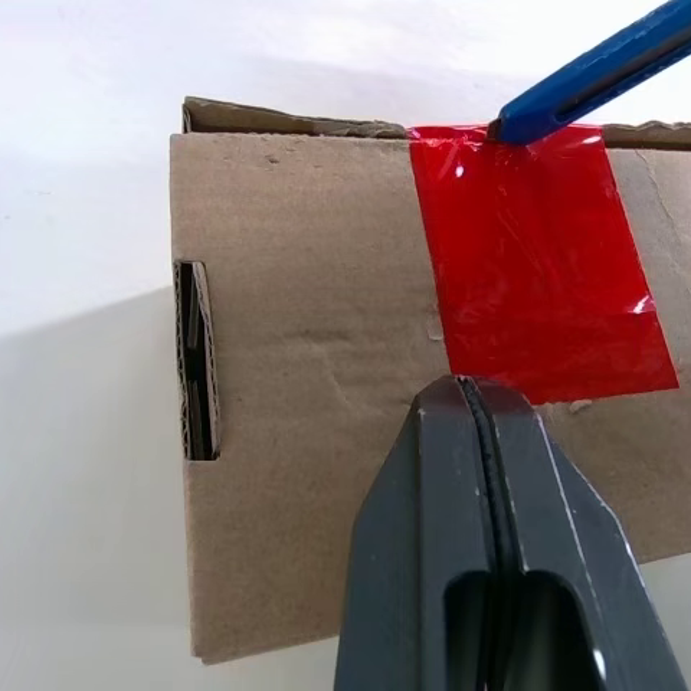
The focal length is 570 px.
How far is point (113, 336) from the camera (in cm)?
13.5
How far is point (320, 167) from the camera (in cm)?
10.7
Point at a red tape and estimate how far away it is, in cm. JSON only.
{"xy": [546, 303], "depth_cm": 11.1}
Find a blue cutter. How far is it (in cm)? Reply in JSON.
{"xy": [680, 28], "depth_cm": 9.5}
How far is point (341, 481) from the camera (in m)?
0.09
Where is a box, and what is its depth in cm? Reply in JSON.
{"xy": [308, 313], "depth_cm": 9.8}
